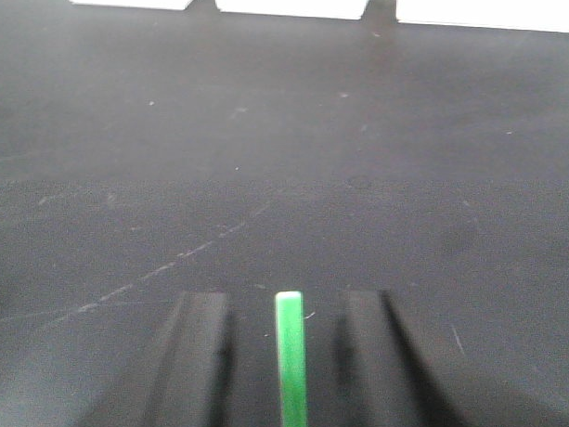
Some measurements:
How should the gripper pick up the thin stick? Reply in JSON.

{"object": "thin green stick", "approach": "center it between the two fingers", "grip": "close gently on its sides", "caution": "avoid scraping the surface"}

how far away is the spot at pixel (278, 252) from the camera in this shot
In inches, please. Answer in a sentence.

It's 9 inches away.

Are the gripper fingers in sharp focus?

No, they're blurry.

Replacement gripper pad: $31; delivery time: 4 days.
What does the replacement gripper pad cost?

The replacement gripper pad costs $31.

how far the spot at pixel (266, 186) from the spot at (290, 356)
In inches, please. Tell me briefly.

Around 6 inches.

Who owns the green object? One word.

Unknown

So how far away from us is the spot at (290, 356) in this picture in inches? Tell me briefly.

Around 5 inches.

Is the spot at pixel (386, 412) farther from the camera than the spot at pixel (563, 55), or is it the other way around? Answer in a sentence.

The spot at pixel (563, 55) sits farther back.

